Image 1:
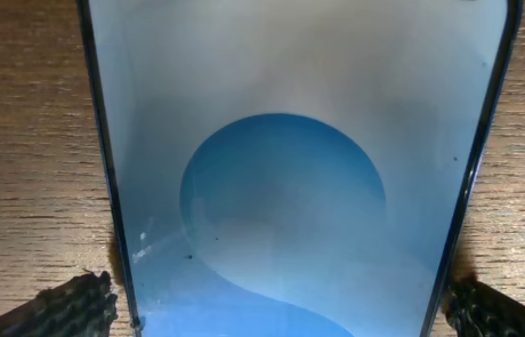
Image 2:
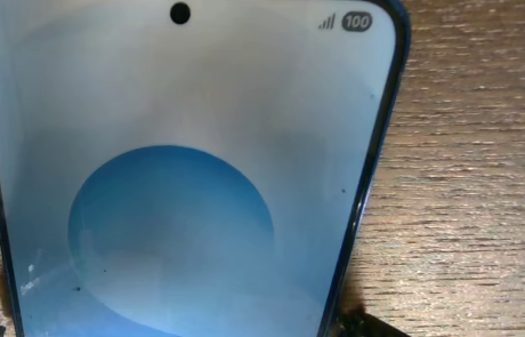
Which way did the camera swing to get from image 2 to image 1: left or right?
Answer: Left.
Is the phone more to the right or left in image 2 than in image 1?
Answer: Left.
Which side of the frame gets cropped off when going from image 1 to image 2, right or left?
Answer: Left.
